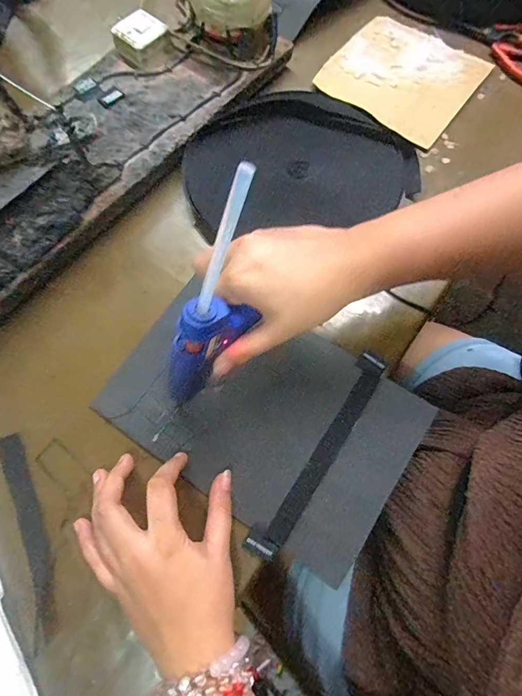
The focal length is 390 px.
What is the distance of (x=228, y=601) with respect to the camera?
0.26m

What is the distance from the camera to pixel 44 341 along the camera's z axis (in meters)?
0.34

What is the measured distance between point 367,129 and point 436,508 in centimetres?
37.8

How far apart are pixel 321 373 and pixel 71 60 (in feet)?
1.61

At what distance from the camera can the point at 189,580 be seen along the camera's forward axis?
0.25 meters

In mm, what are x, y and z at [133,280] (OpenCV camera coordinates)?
(-122, -65, 370)

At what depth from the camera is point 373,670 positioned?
12.66 inches

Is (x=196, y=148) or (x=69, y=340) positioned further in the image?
(x=196, y=148)

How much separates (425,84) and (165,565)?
55.6 cm

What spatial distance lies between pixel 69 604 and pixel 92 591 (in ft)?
0.06

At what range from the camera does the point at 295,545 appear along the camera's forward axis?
29.5 cm

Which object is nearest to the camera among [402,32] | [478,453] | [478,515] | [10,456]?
[478,515]

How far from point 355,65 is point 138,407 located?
0.47m

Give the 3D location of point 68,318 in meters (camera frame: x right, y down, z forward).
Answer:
(-0.175, -0.027, 0.350)

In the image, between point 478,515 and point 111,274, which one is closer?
point 478,515

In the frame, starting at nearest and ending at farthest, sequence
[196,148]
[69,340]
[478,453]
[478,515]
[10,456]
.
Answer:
1. [478,515]
2. [478,453]
3. [10,456]
4. [69,340]
5. [196,148]

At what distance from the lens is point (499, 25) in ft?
1.57

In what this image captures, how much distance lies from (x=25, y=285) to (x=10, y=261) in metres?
0.02

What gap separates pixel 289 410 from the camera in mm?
333

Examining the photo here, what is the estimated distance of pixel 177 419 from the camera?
0.32m

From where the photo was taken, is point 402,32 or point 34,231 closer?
point 34,231

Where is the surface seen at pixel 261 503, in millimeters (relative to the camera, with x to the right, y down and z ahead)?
(1, 123, 306)

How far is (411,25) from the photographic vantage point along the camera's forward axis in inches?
19.43
